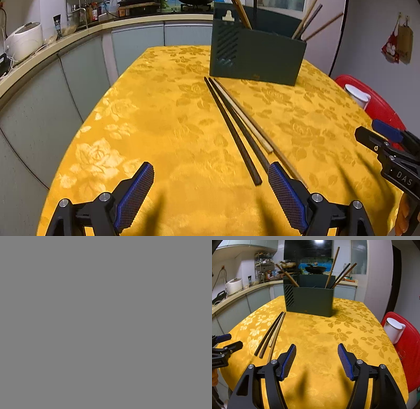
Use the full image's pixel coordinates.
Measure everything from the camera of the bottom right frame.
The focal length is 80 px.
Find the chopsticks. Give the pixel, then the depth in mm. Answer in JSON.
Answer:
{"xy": [270, 335], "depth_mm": 229}

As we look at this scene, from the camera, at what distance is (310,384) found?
0.418 feet

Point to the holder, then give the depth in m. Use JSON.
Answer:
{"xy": [309, 299], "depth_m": 0.313}

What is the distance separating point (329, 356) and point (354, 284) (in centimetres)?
97.0

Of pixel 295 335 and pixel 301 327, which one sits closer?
pixel 295 335

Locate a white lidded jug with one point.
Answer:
(394, 329)

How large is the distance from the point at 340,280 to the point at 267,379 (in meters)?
0.299

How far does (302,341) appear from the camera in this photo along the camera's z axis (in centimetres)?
22.2

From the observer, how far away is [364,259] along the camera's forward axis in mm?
575

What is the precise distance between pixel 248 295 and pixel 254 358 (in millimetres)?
879

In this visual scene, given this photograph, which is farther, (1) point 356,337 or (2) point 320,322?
(2) point 320,322

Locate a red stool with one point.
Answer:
(411, 351)

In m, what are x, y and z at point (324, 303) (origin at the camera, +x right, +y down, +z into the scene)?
(0.033, -0.079, 0.305)

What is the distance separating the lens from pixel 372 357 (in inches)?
6.67

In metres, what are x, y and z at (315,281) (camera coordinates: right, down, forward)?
(-0.002, -0.172, 0.308)

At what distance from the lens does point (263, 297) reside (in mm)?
948

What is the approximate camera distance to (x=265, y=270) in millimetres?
1098

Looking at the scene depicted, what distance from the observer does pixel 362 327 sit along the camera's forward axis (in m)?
0.280

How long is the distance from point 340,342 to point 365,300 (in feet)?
2.250

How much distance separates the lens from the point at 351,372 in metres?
0.063

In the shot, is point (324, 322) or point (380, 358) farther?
point (324, 322)
